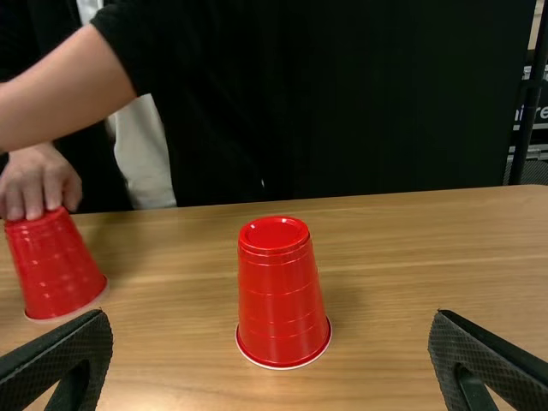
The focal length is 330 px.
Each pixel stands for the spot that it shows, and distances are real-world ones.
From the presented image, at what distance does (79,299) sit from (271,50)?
47.9 cm

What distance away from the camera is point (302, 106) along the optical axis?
617 mm

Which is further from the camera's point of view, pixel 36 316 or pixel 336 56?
pixel 336 56

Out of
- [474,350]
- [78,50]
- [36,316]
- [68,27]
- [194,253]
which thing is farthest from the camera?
[68,27]

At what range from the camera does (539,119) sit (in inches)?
73.63

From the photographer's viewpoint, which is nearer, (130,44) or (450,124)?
(130,44)

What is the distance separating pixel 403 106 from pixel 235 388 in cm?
54.2

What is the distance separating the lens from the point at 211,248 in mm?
500

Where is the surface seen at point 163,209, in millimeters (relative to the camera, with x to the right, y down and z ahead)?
(-208, 5, 656)

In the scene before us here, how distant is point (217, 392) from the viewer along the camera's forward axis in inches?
11.00

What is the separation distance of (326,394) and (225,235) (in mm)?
311

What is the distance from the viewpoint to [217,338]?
0.335 metres

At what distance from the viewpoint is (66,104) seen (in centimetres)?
34.5

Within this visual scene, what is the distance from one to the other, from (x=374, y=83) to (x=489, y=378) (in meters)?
0.599

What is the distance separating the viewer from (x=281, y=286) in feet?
0.899

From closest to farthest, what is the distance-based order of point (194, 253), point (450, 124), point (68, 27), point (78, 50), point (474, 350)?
point (474, 350) → point (78, 50) → point (194, 253) → point (68, 27) → point (450, 124)

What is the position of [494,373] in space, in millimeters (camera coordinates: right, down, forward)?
(46, 34, 67)

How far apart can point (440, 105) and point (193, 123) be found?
0.448 meters

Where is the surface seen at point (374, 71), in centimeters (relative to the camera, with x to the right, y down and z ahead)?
(18.7, -23.9, 58.3)

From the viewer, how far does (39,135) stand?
34.9 centimetres

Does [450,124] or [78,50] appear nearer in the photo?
[78,50]

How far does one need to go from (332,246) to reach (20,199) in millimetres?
392

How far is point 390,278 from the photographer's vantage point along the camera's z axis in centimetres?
39.5
